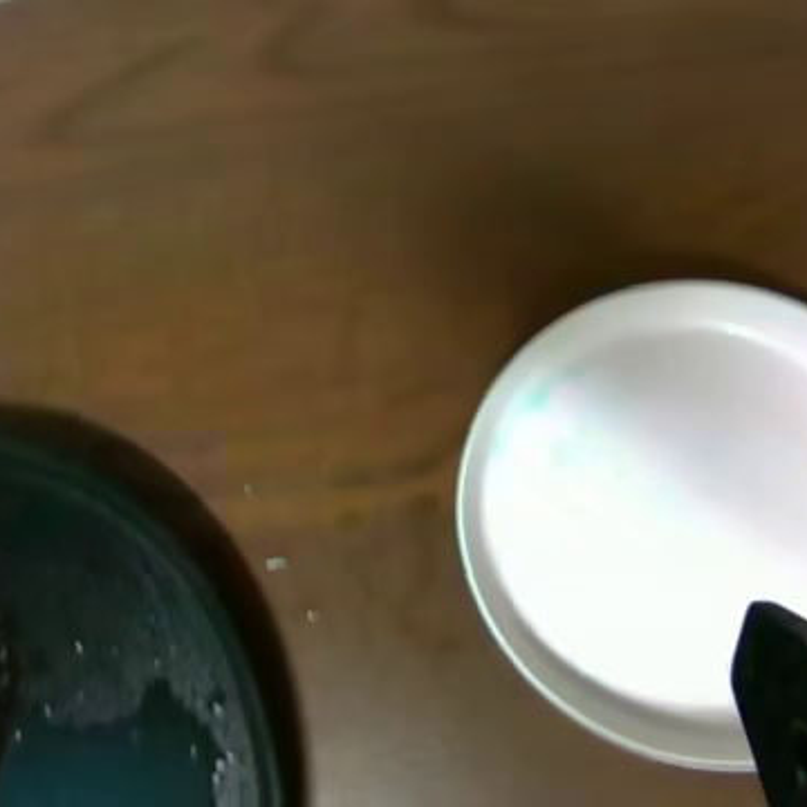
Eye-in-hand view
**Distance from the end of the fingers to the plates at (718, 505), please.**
around 260 mm

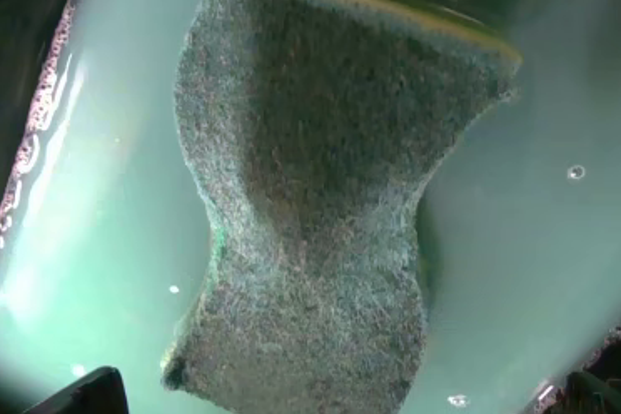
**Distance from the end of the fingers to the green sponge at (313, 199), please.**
around 53 mm

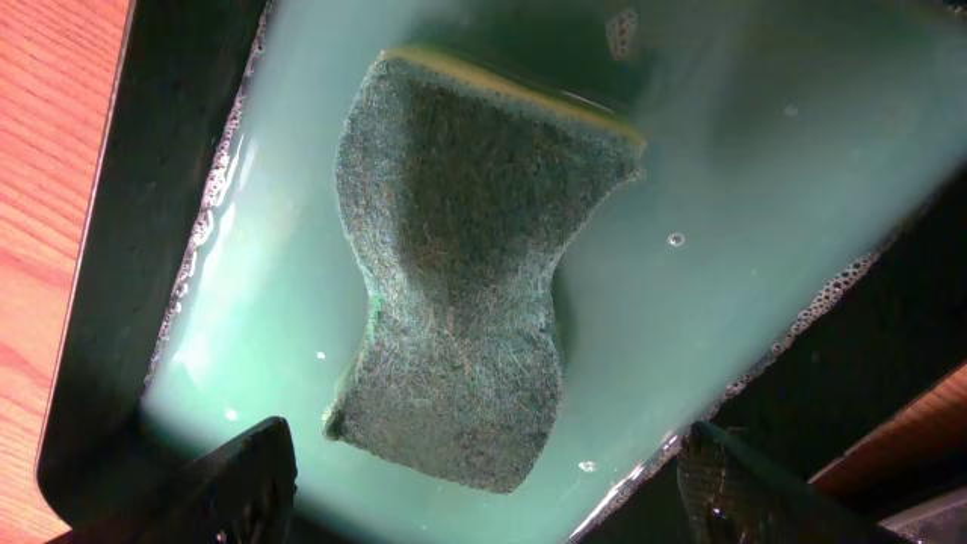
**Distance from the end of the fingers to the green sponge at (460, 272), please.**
around 53 mm

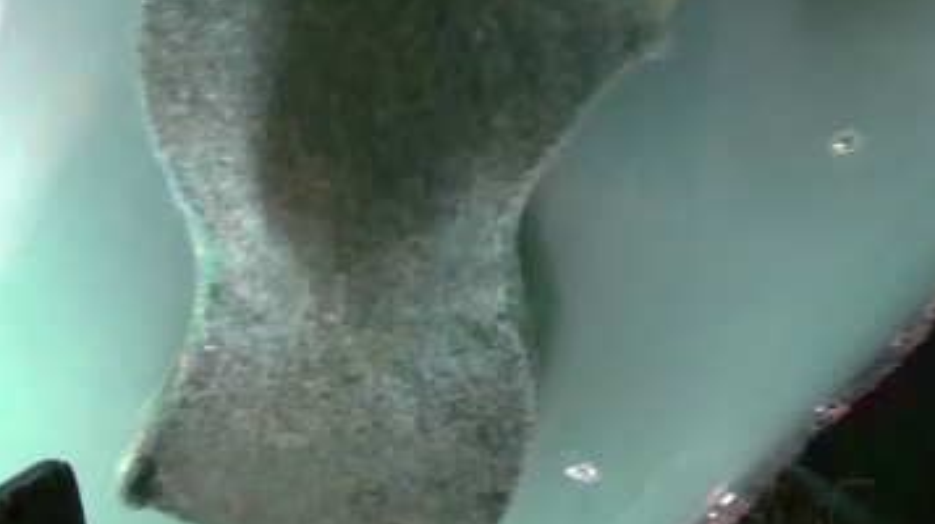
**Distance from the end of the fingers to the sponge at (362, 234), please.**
around 53 mm

